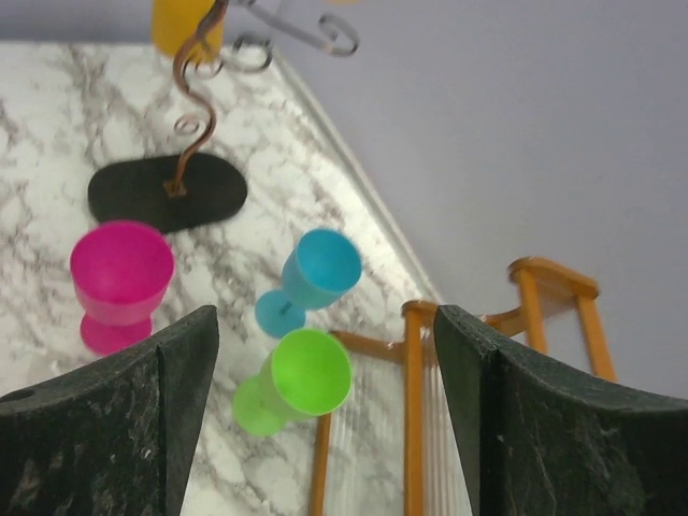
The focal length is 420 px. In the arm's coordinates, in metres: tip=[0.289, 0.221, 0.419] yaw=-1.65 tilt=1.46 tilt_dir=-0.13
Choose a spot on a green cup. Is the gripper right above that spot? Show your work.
Green cup: at (302, 384)
Where the gripper would land: (165, 457)
Offset right in the image ≈ 0.120 m
Offset up in the image ≈ 0.072 m
Image right, in the arm's axes = (cos(yaw), sin(yaw)) = (cos(-1.65), sin(-1.65)) = (-0.079, -0.997)
Image up, in the arm's axes = (-sin(yaw), cos(yaw)) = (0.997, -0.079)
Move = offset right × image right + offset up × image up = 0.120 × (-0.079, -0.997) + 0.072 × (0.997, -0.079) = (0.062, -0.125) m
Goal = tip + move = (0.289, 0.221) + (0.062, -0.125) = (0.351, 0.096) m
Length of the move = √(0.062² + (-0.125)²) = 0.140 m
Lined up (within 0.02 m)? 0.140 ≥ 0.02, so no
